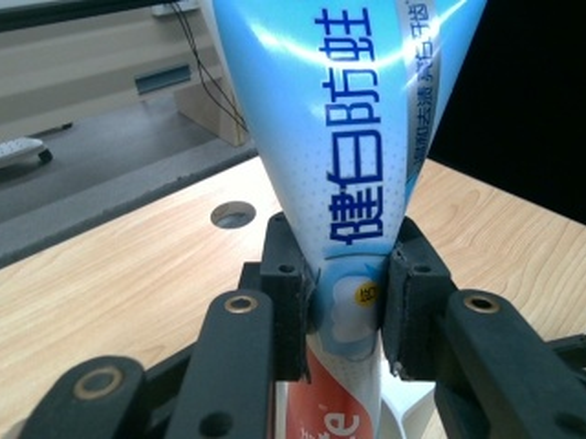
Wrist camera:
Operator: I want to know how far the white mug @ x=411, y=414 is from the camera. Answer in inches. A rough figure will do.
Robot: 7 in
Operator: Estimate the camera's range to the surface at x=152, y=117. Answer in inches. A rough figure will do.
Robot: 83 in
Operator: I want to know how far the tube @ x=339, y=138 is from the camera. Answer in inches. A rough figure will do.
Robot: 3 in
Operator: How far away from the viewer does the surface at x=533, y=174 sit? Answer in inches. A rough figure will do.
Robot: 31 in
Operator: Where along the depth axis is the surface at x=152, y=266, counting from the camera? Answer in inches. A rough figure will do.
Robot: 15 in
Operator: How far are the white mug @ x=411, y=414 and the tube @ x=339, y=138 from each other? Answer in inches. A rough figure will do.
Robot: 6 in
